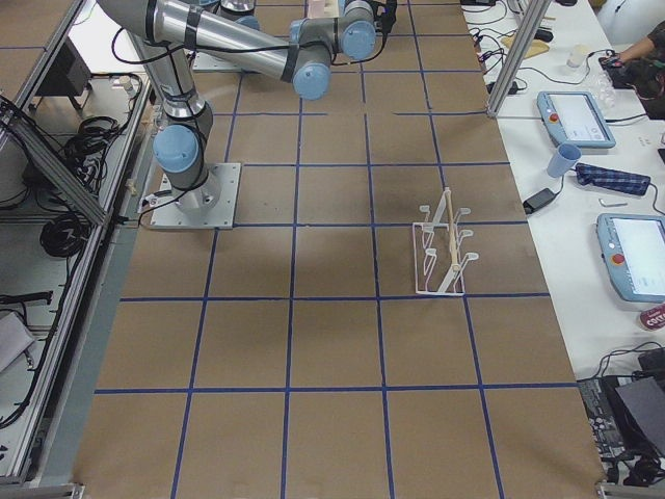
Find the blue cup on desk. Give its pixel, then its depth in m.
(565, 156), 1.301 m
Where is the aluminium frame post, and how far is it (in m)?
(530, 23), 1.107 m
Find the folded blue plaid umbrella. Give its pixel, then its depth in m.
(618, 180), 1.307 m
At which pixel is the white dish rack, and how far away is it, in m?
(442, 263), 1.107 m
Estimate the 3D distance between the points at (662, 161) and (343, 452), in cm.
149.7
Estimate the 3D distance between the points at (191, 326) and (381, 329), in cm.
50.8
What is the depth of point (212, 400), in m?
0.933
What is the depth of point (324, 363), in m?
0.976
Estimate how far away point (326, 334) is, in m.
1.013
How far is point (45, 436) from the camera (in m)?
1.618
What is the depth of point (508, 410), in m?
0.915
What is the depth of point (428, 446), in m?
0.879
